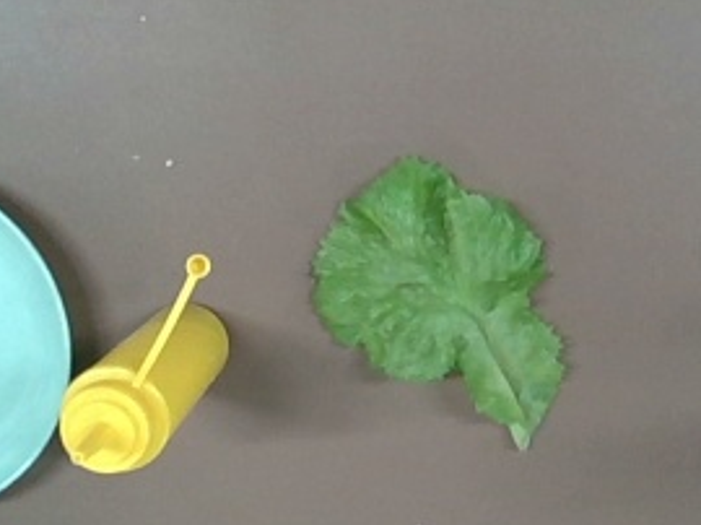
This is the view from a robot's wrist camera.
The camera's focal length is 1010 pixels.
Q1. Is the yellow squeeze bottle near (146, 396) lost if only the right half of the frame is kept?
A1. yes

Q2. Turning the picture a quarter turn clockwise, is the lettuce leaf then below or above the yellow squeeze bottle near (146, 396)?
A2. below

